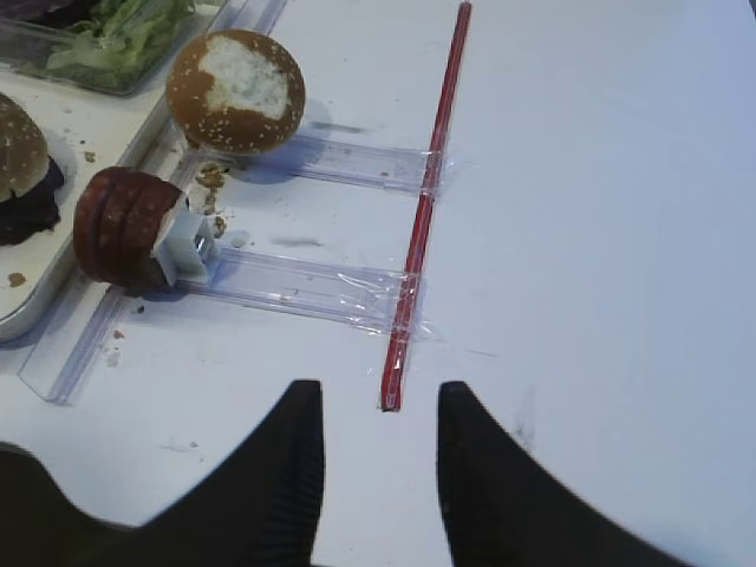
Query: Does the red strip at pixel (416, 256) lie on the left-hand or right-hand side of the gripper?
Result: right
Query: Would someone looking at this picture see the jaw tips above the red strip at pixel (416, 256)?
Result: no
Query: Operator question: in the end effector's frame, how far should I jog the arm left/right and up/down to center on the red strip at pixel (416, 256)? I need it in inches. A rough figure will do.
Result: right: 1 / down: 2
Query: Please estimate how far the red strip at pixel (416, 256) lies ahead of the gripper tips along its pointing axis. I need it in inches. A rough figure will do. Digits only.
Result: 9
